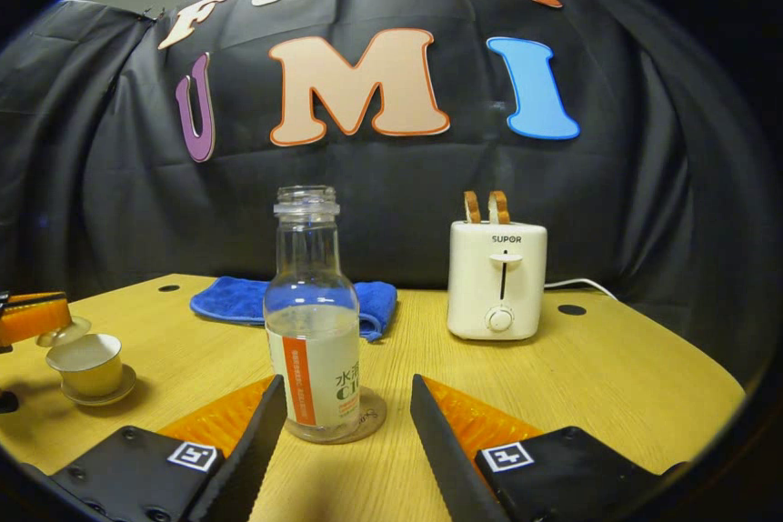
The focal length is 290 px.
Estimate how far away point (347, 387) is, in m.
0.168
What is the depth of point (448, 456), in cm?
7.5
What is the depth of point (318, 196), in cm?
16.4
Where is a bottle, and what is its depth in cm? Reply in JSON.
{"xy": [312, 321], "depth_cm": 15.4}
